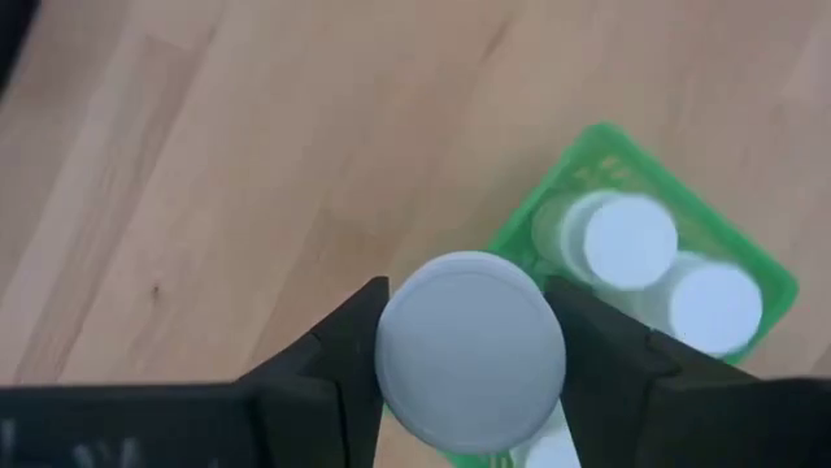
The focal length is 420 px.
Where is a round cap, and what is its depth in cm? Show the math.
Position in the image: (470, 350)
Edge pixels: (375, 352), (565, 352)
Size in the image = 565 - 375 = 190 px
Real size ≈ 3.7 cm
Distance = focal length · real size / size in the image = 420 · 3.7 / 190 = 8.2 cm
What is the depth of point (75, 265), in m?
0.241
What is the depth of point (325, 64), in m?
0.229
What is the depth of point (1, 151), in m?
0.238
